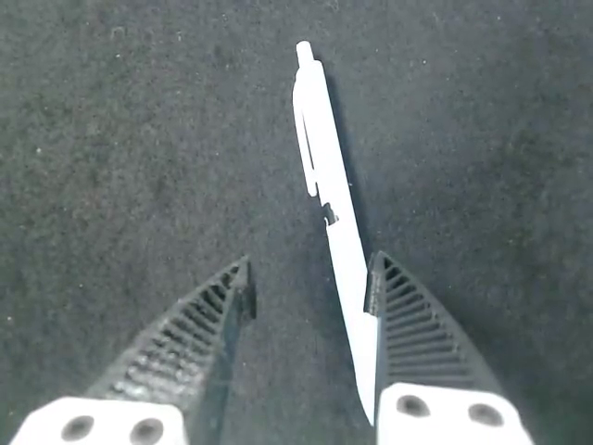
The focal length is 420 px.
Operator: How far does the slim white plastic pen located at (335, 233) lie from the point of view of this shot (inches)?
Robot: That's 6.1in.
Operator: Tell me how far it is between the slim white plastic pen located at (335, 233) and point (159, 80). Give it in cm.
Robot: About 9.5cm, straight-line.
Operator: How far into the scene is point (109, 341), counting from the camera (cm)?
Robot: That's 15.6cm.
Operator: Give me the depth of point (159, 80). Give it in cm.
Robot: Approximately 17.1cm.
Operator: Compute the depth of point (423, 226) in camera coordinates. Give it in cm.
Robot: The camera is 15.5cm from point (423, 226).
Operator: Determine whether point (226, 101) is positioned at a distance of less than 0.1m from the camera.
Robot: nope
